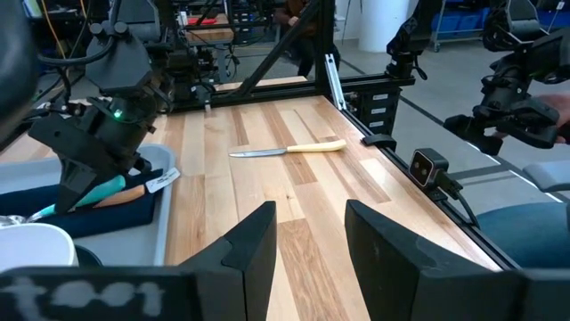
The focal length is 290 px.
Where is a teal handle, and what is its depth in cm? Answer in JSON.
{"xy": [103, 193], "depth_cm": 38.6}
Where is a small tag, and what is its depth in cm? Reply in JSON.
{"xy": [161, 182], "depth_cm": 42.7}
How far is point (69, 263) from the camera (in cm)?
24.6
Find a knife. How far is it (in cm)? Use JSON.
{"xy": [331, 146], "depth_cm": 53.9}
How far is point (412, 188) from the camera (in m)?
0.44
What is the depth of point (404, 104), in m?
2.91
